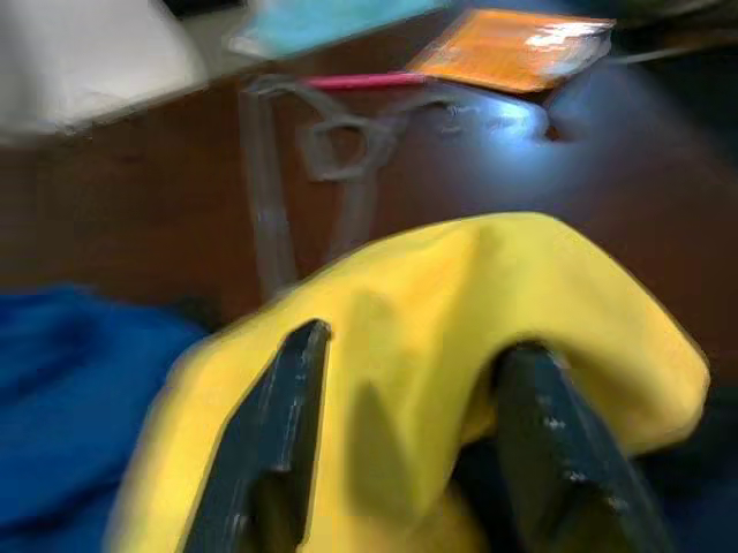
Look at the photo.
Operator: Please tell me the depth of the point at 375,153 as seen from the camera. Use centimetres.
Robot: 41.7 centimetres
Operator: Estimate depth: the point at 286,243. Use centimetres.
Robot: 37.4 centimetres
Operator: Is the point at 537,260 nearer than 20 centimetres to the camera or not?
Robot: yes
